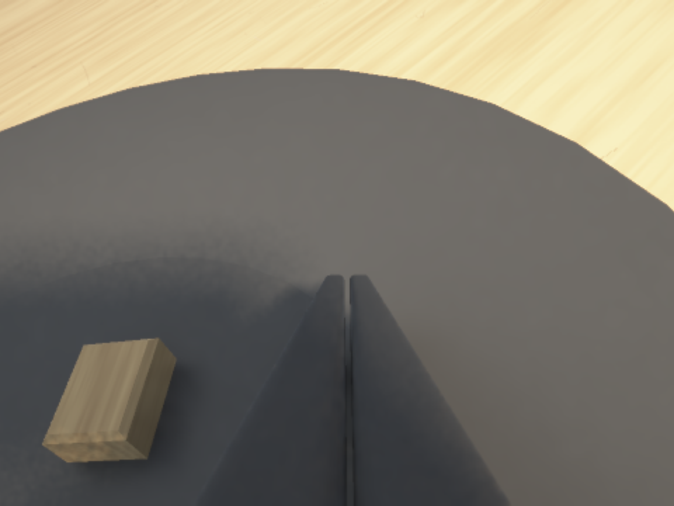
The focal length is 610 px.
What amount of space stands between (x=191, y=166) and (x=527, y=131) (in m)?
0.090

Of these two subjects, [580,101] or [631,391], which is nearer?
[631,391]

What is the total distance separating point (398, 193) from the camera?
137mm

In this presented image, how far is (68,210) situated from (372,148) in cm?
8.9

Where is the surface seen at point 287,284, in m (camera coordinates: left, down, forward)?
(0.011, 0.007, 0.140)

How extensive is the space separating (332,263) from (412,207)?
2.2 centimetres

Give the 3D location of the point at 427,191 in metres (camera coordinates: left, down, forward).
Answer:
(-0.020, -0.013, 0.133)

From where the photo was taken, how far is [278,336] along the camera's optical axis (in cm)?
13.1

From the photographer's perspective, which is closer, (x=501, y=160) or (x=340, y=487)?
(x=340, y=487)

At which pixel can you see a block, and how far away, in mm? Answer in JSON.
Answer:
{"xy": [111, 402], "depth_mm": 117}

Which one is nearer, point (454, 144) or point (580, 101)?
point (454, 144)

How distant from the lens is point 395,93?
0.491ft

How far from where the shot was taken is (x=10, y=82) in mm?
269

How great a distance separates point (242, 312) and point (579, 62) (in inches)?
4.70

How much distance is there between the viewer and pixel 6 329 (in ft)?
0.510

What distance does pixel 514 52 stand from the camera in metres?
0.185

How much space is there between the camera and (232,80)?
174mm

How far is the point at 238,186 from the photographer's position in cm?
16.0
